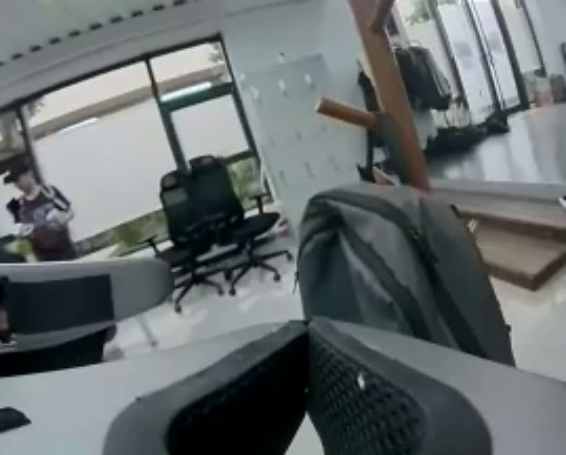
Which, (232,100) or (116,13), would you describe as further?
(232,100)

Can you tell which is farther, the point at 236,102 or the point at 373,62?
the point at 236,102

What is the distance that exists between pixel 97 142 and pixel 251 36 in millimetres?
2169

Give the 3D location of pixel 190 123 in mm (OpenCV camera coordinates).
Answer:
(-1091, -1181, 3485)

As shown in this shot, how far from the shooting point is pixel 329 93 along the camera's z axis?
10.255 ft

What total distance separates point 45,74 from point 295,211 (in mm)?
3310

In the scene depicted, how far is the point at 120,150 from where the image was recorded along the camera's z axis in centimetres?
340.6

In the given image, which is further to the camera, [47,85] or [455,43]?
[455,43]

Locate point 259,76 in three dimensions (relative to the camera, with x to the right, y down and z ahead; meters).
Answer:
(-0.247, -1.490, 2.929)

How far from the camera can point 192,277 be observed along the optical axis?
294.5cm

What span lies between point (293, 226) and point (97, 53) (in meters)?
2.98

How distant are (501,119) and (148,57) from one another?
15.768 feet

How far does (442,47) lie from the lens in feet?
12.83

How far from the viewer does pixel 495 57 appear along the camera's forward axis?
13.453 feet

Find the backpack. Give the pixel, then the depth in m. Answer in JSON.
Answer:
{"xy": [398, 253], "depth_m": 0.262}

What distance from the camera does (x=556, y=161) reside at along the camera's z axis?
1.89 meters

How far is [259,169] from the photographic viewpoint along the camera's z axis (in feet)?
12.31

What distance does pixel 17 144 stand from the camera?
3.15 metres
